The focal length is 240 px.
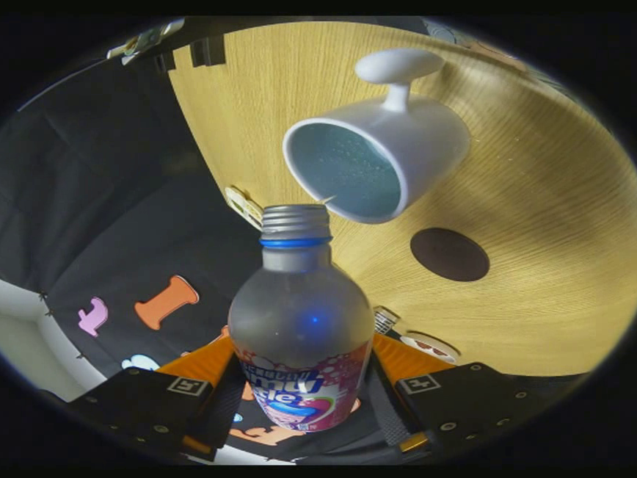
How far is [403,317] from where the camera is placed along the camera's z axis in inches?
15.59

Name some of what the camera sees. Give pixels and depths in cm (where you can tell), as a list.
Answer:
- light wooden table (555, 270)
- white cup (379, 161)
- juice bottle (300, 329): 8.2 cm

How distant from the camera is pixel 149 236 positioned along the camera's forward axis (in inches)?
22.78

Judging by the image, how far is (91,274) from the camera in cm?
49.7

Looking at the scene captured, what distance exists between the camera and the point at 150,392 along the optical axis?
0.172 ft

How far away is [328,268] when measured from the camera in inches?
3.91

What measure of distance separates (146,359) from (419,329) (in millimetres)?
760

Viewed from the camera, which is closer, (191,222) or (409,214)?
(409,214)

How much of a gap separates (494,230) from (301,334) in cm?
16.4

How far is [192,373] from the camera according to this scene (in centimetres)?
7.8

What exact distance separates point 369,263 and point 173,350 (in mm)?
636

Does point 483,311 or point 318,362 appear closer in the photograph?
point 318,362

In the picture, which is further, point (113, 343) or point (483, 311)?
point (113, 343)

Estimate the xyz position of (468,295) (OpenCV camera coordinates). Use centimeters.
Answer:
(17.0, 6.9, 22.5)

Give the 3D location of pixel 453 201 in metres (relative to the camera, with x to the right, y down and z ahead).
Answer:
(0.103, -0.033, 0.161)

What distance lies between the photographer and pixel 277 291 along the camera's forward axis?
0.089 meters

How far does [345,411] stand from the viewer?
10.3 centimetres

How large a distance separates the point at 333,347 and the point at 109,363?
94.0 centimetres
